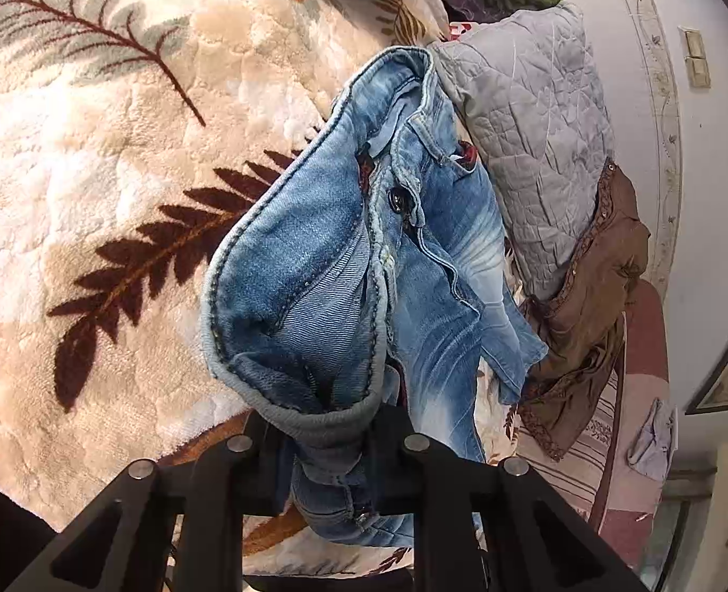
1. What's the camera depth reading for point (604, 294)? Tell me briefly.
Its depth is about 21.0 inches.
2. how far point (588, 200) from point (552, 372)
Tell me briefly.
14.0 inches
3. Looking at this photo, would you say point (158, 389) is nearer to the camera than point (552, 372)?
Yes
